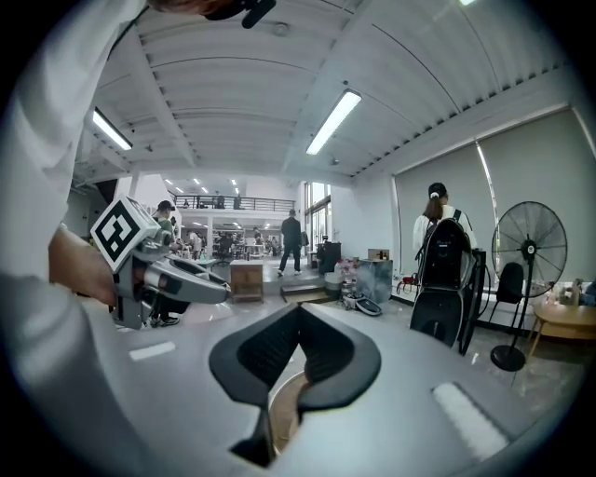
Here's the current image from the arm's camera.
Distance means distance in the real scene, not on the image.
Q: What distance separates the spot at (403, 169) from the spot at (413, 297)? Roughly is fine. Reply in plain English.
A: The real-world distance between the spot at (403, 169) and the spot at (413, 297) is approximately 8 ft.
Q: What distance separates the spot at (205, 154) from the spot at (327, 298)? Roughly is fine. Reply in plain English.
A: The real-world distance between the spot at (205, 154) and the spot at (327, 298) is approximately 12 ft.
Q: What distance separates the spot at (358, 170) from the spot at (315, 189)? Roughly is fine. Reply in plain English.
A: The real-world distance between the spot at (358, 170) and the spot at (315, 189) is approximately 11 ft.
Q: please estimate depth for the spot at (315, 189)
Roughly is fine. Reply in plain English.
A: The distance from the camera to the spot at (315, 189) comes out to 21 ft.
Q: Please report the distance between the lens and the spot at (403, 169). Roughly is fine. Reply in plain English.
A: Seen from the camera, the spot at (403, 169) lies at a depth of 7 ft.
